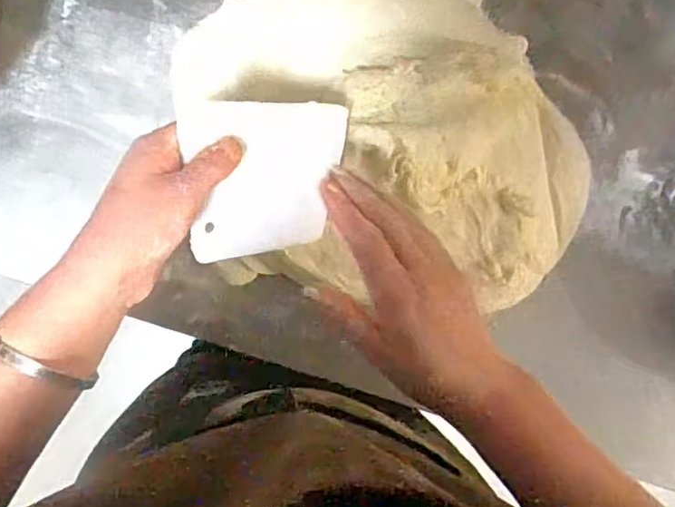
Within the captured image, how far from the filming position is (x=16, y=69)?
495mm

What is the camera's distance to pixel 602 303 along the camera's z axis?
584 millimetres

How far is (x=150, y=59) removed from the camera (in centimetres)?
50.6

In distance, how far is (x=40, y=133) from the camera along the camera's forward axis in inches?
19.52

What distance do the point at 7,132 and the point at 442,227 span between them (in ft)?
1.250

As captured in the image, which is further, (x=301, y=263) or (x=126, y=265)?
(x=301, y=263)

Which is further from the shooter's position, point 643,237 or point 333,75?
point 643,237

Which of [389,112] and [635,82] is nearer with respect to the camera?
[389,112]

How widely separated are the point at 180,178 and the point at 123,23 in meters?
0.275

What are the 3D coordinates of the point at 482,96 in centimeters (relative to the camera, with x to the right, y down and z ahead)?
(11.1, -12.1, 47.2)

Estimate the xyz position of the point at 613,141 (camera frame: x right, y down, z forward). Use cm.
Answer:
(24.8, -10.1, 56.2)

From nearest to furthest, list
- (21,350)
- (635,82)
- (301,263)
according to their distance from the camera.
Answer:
(21,350) < (301,263) < (635,82)

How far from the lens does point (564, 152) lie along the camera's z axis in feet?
1.729

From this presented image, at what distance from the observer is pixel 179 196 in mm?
302

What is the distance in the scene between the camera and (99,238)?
285mm

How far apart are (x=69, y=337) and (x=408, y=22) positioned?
1.114 feet

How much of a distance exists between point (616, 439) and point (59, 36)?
0.638 metres

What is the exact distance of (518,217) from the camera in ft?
1.640

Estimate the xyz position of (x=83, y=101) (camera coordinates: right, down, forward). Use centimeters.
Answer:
(-22.1, -13.3, 50.1)

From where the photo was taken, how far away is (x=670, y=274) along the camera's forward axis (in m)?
0.572

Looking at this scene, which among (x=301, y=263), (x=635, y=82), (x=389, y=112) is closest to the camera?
(x=389, y=112)

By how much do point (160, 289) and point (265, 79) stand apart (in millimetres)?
213

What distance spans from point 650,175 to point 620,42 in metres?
0.122
